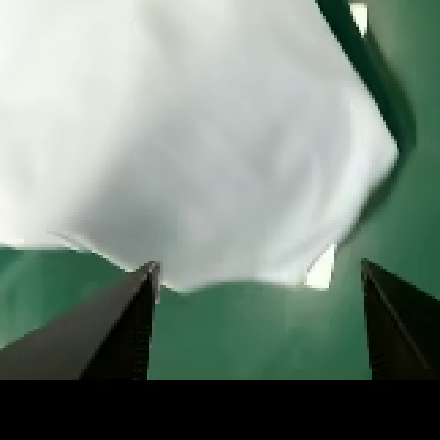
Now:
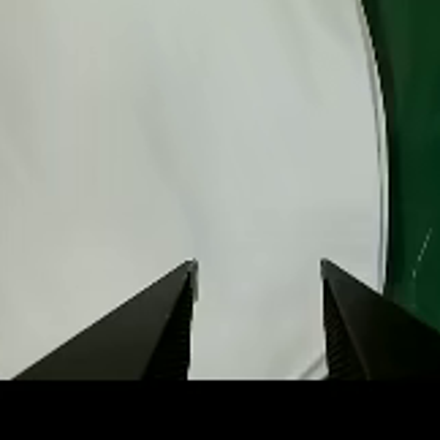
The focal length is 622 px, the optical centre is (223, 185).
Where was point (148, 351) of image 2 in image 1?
on the gripper
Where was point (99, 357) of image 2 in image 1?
on the gripper
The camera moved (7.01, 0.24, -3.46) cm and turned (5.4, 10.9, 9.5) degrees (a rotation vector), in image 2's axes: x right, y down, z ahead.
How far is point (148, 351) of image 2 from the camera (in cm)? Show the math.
Same point in image 1: it moves with the camera, so can't triangulate
Depth by eye ≈ 11.7 cm
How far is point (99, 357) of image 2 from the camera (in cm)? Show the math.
Same point in image 1: it moves with the camera, so can't triangulate
Depth by eye ≈ 11.0 cm
